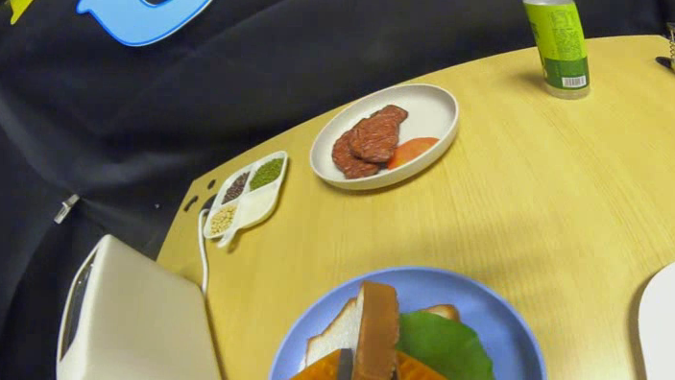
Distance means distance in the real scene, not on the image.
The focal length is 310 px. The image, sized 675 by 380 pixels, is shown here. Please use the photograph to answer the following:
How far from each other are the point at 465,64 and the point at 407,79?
11.9cm

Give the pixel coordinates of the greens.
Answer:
[450, 348]

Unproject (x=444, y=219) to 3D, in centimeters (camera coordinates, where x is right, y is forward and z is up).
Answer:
(9.7, 27.4, -2.9)

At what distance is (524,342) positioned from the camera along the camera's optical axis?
0.143m

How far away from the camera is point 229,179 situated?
1.912 feet

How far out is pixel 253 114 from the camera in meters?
0.649

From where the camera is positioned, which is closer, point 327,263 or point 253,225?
point 327,263

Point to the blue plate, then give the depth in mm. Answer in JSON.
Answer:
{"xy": [509, 324], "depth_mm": 159}

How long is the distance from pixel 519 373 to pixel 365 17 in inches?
23.50

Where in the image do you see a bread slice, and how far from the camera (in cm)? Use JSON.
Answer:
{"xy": [375, 348], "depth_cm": 10.7}

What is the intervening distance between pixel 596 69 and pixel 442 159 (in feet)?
1.029

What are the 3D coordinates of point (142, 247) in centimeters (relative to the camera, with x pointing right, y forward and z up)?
(-64.7, 87.7, -18.6)

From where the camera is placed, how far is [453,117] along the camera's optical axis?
353mm

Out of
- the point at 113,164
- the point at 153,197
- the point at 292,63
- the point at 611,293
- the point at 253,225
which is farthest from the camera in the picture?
the point at 153,197

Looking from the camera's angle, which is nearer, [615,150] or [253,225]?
[615,150]

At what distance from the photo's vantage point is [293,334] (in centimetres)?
22.0

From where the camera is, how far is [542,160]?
26.1 centimetres

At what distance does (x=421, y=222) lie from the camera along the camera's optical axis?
28.6cm

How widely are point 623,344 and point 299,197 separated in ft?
1.327

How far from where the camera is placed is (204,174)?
2.566 feet
